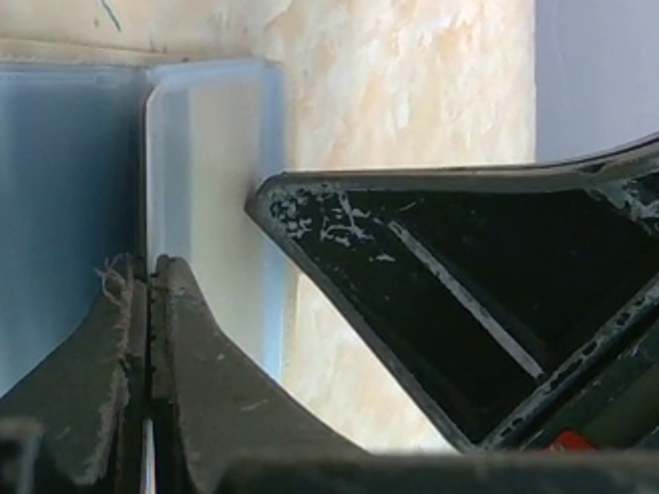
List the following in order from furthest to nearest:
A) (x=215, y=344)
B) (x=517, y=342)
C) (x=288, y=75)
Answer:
(x=288, y=75) → (x=517, y=342) → (x=215, y=344)

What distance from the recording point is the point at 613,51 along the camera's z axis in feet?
1.833

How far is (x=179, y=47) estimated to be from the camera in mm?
200

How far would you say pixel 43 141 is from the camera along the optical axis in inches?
6.14

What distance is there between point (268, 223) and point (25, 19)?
0.283ft

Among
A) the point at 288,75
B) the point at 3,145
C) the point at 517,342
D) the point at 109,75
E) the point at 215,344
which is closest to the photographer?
the point at 215,344

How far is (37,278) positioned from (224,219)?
6.4 cm

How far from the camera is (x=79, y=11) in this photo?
16.6cm

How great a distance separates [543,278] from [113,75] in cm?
10.1

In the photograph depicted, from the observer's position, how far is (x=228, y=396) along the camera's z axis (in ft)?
0.295

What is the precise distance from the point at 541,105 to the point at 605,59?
47 mm

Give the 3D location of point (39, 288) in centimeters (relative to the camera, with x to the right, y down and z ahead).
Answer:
(-5.6, 0.8, 16.3)

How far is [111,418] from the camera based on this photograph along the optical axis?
0.082 metres

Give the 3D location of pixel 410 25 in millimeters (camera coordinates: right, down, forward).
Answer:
(30, -85, 337)

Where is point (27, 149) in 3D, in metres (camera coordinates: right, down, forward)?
(-0.055, -0.018, 0.152)

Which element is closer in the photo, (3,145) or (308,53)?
(3,145)

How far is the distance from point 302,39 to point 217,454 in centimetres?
19.8

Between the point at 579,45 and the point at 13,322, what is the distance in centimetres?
47.8

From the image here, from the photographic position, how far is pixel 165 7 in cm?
19.2

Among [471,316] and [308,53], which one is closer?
[471,316]

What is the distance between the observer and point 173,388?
0.090 m

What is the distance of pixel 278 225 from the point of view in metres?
0.218

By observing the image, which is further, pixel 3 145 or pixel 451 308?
pixel 451 308
